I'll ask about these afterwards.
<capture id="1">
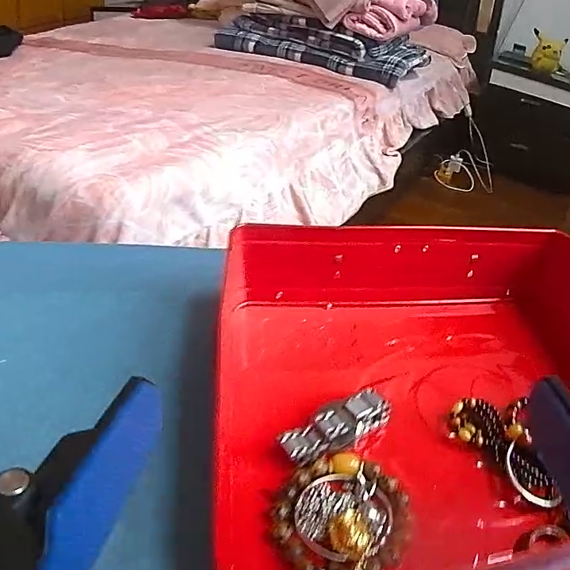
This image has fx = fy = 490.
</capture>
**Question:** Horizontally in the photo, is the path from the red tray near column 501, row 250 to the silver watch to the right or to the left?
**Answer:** left

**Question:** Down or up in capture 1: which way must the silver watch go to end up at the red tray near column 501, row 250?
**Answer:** up

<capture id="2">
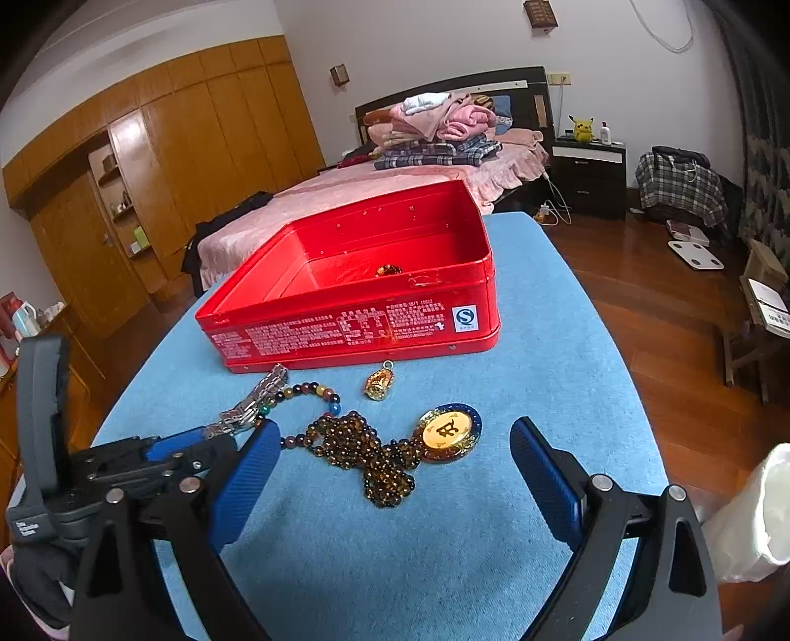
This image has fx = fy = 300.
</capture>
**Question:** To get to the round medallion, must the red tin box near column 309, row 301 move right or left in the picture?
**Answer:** right

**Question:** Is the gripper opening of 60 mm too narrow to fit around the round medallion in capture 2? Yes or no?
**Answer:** no

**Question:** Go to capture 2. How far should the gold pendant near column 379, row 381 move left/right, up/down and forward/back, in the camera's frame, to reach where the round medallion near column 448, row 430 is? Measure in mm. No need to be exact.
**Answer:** right: 38 mm, down: 21 mm and back: 39 mm

